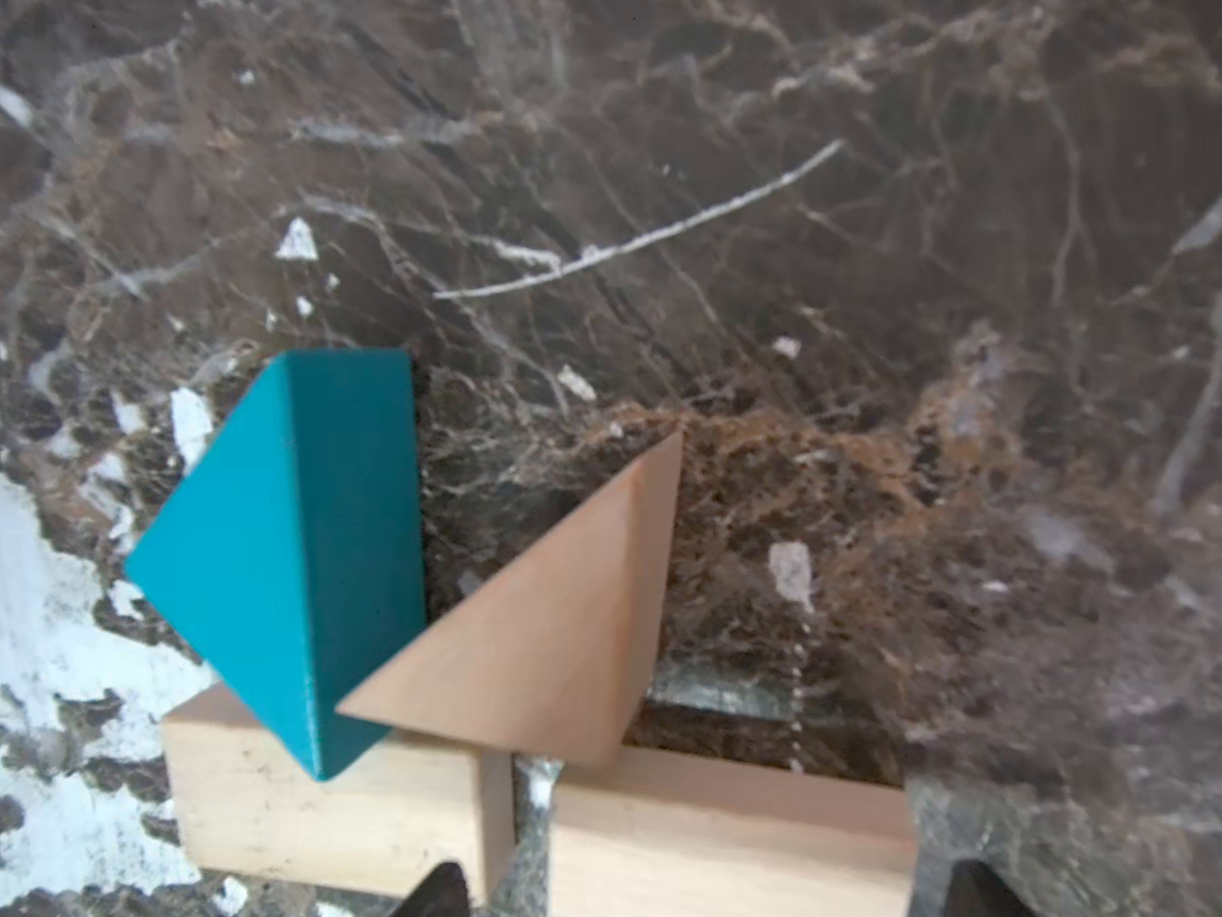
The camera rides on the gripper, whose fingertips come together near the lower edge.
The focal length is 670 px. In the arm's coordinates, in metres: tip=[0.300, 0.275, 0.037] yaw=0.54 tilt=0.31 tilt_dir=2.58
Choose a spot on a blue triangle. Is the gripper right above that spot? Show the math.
Blue triangle: pixel (298, 544)
Spot straight below the gripper: (717, 862)
Gap right in the image ≈ -0.057 m
Gap up in the image ≈ 0.047 m
Image right, in the arm's axes = (cos(yaw), sin(yaw)) = (cos(0.54), sin(0.54)) = (0.858, 0.514)
Image up, in the arm's axes = (-sin(yaw), cos(yaw)) = (-0.514, 0.858)
Move = gap right × image right + gap up × image up = -0.057 × (0.858, 0.514) + 0.047 × (-0.514, 0.858) = (-0.073, 0.011) m
Target = tip + move = (0.300, 0.275) + (-0.073, 0.011) = (0.227, 0.286) m
Length of the move = √((-0.073)² + 0.011²) = 0.074 m
Lined up (within 0.02 m)? 0.074 ≥ 0.02, so no
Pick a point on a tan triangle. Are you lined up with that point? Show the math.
Tan triangle: pixel (542, 628)
Spot straight below the gripper: (717, 862)
Gap right in the image ≈ -0.023 m
Gap up in the image ≈ 0.038 m
Image right, in the arm's axes = (cos(yaw), sin(yaw)) = (cos(0.54), sin(0.54)) = (0.858, 0.514)
Image up, in the arm's axes = (-sin(yaw), cos(yaw)) = (-0.514, 0.858)
Move = gap right × image right + gap up × image up = -0.023 × (0.858, 0.514) + 0.038 × (-0.514, 0.858) = (-0.039, 0.021) m
Target = tip + move = (0.300, 0.275) + (-0.039, 0.021) = (0.261, 0.296) m
Length of the move = √((-0.039)² + 0.021²) = 0.044 m
Lined up (within 0.02 m)? 0.044 ≥ 0.02, so no
